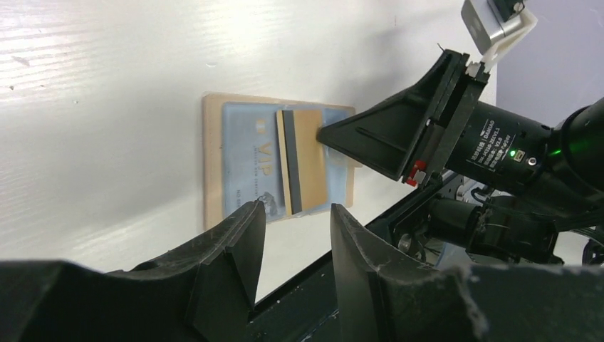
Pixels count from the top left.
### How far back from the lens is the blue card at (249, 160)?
About 23.9 cm.

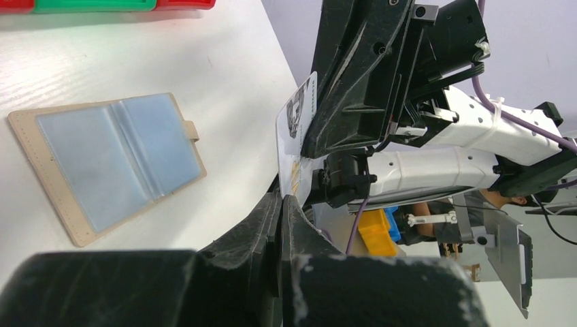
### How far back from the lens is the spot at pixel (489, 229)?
About 79.9 cm.

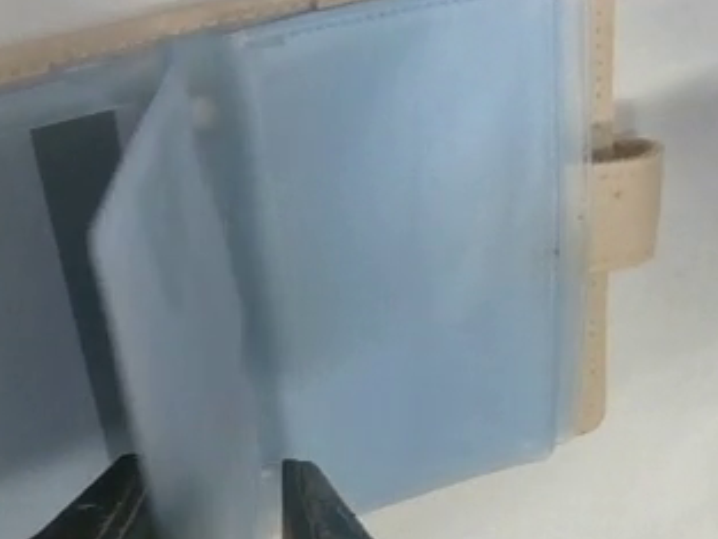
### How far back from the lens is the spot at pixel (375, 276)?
About 18.4 cm.

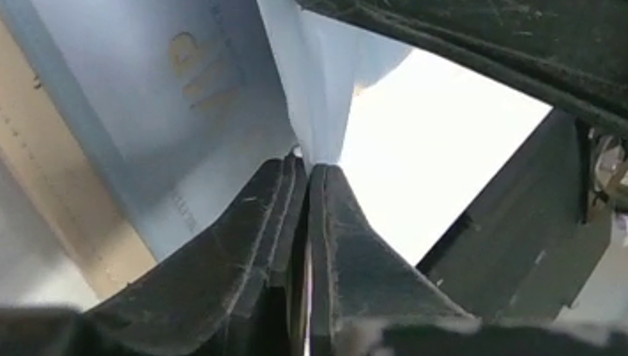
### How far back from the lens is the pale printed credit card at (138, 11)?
About 14.3 cm.

